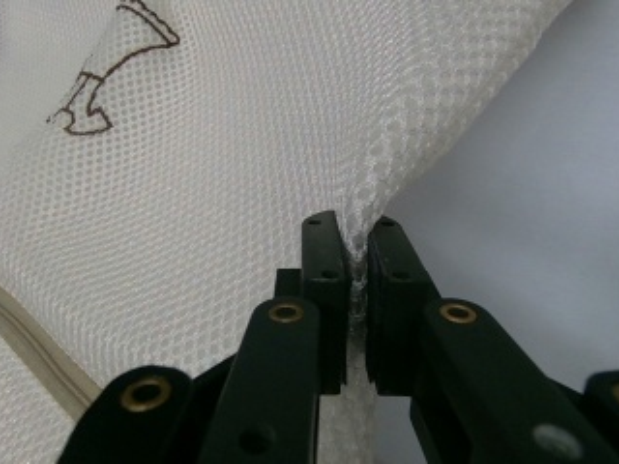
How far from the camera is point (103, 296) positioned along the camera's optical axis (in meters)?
0.16

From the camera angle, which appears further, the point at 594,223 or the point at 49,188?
the point at 49,188

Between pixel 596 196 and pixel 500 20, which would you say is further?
pixel 596 196

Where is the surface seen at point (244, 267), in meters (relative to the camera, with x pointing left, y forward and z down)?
(0.023, 0.149, 0.013)

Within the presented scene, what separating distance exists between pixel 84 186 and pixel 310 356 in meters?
0.17

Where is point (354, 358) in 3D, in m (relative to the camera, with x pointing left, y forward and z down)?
(-0.010, 0.091, 0.028)

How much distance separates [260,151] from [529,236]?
0.336 feet

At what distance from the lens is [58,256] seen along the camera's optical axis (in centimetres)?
17.7

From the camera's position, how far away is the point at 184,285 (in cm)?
15.6

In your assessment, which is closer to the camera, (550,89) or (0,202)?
(550,89)

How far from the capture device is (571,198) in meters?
0.14

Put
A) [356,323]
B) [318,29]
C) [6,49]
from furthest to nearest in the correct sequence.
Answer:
1. [6,49]
2. [318,29]
3. [356,323]

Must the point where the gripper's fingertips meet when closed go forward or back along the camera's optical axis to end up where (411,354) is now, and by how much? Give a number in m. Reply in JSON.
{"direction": "back", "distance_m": 0.035}

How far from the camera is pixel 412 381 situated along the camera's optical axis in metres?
0.08

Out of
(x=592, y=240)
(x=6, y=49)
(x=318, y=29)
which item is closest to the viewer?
(x=592, y=240)

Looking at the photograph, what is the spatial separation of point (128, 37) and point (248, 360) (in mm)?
189

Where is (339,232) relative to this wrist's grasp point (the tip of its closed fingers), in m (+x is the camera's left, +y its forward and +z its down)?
(0.002, -0.012, -0.006)

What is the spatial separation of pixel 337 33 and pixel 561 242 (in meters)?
0.11

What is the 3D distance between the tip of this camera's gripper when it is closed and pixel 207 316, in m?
0.06

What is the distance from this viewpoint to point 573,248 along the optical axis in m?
0.13

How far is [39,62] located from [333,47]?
17.8 cm

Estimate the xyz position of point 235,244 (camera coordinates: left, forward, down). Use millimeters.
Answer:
(28, 158, 5)

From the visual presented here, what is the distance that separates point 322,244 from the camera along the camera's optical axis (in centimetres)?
9.3

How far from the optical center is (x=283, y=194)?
0.16m

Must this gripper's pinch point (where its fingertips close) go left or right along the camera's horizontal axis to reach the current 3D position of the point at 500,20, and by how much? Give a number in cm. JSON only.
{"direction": "right", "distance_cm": 4.0}

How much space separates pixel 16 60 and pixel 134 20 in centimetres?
9.6

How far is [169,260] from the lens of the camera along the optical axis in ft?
0.54
